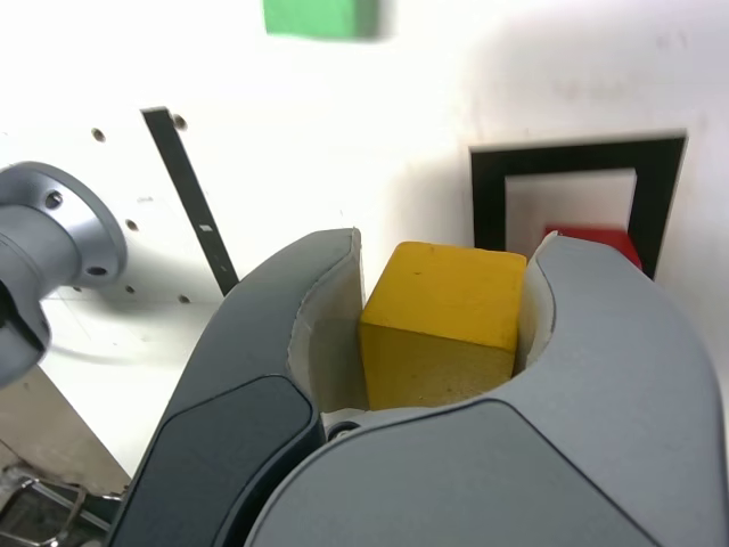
Prompt: What is the depth value of the surface at (500, 64)? Give it in m.
Response: 0.204 m

Prompt: What is the distance between the camera and the surface at (224, 389)? Give it in m.
Response: 0.075 m

Prompt: Looking at this photo, what's the depth of the surface at (34, 381)? Give it in m.
Response: 2.181 m

Prompt: Say the depth of the surface at (201, 424). Give it in m.
Response: 0.070 m

Prompt: Work out which of the surface at (144, 406) and the surface at (206, 266) is closer to the camera.
Response: the surface at (206, 266)

Prompt: If I'm looking through this camera, how far away is the surface at (566, 124)? Give it in m.
Response: 0.212 m

Prompt: Please determine how far apart the surface at (201, 424) and the surface at (500, 64) are. Give it in m.
Response: 0.201 m

